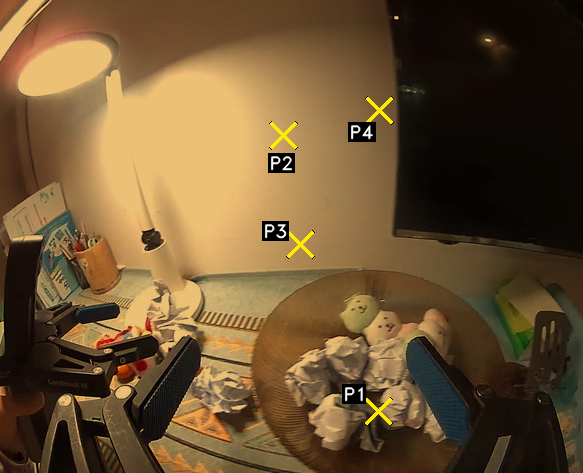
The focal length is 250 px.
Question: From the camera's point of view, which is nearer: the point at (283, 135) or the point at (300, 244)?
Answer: the point at (283, 135)

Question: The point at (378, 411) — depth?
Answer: 6.0 inches

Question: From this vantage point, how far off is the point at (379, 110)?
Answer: 10.1 inches

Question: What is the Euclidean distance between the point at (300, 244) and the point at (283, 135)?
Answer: 6.3 inches

